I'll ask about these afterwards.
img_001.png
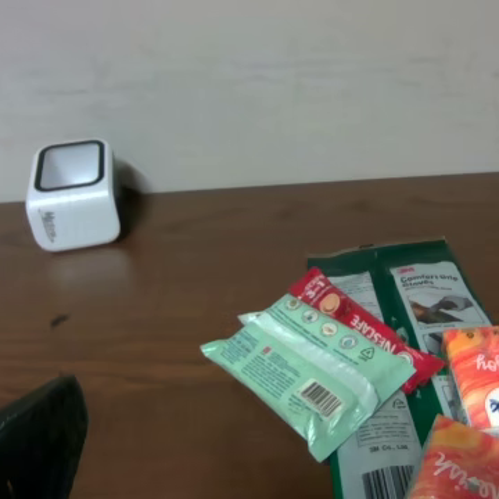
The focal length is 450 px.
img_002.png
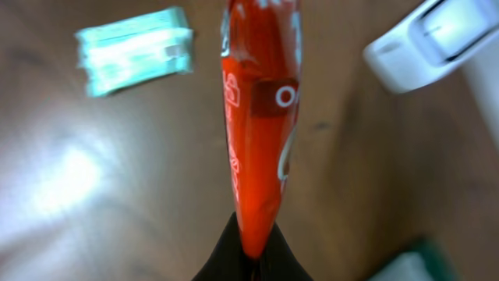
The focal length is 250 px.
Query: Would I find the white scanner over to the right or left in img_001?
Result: left
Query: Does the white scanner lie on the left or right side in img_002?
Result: right
